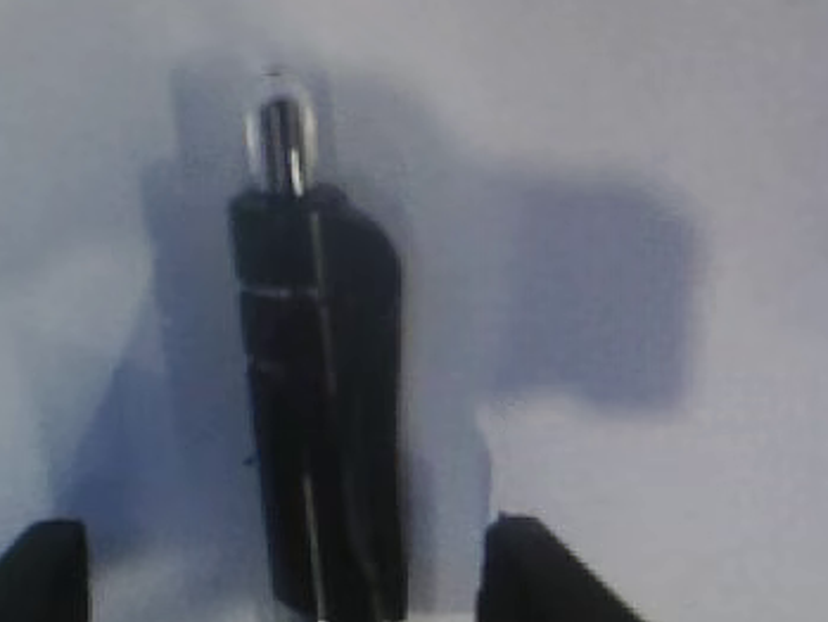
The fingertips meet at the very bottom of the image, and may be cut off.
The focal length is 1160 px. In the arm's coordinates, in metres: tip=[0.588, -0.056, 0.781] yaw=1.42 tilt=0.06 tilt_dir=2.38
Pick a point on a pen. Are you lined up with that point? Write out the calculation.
Pen: pixel (316, 269)
Where the gripper would land: (284, 602)
Offset right in the image: about 0.003 m
Offset up in the image: about 0.037 m
Image right, in the arm's axes = (cos(yaw), sin(yaw)) = (cos(1.42), sin(1.42)) = (0.150, 0.989)
Image up, in the arm's axes = (-sin(yaw), cos(yaw)) = (-0.989, 0.150)
Move = offset right * image right + offset up * image up = 0.003 * (0.150, 0.989) + 0.037 * (-0.989, 0.150) = (-0.036, 0.009) m
Target = tip + move = (0.588, -0.056) + (-0.036, 0.009) = (0.552, -0.047) m
Length of the move = sqrt((-0.036)^2 + 0.009^2) = 0.037 m
Lined up (within 0.02 m)? 0.037 >= 0.02, so no
